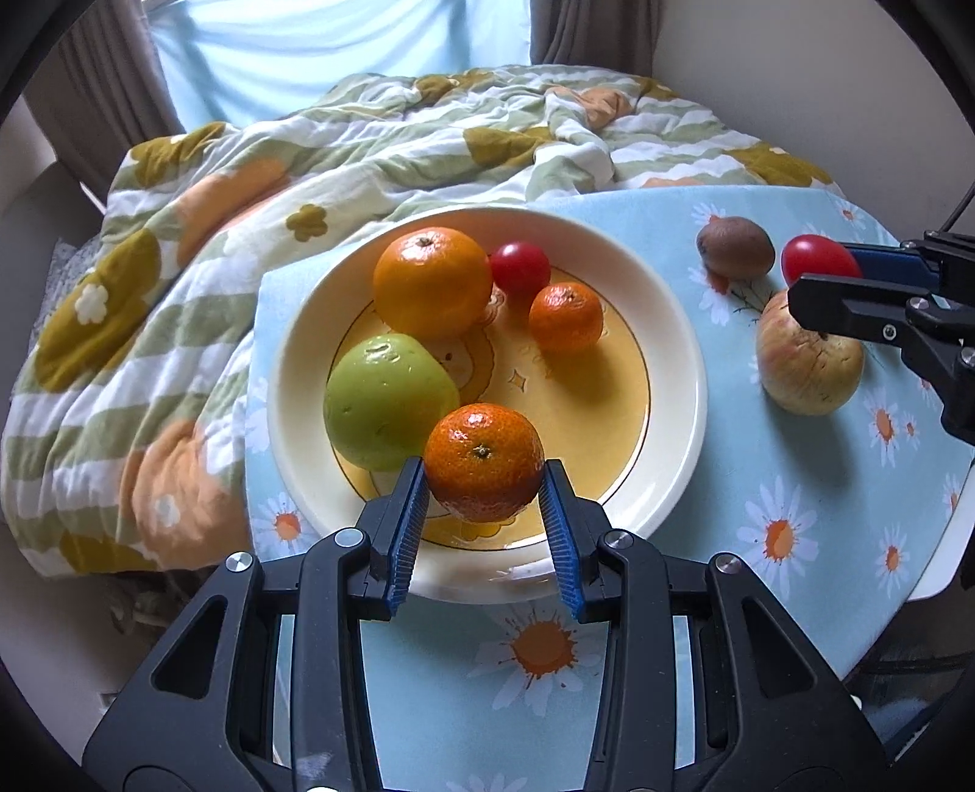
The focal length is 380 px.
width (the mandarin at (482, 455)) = 1.4 inches
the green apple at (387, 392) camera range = 5.1 inches
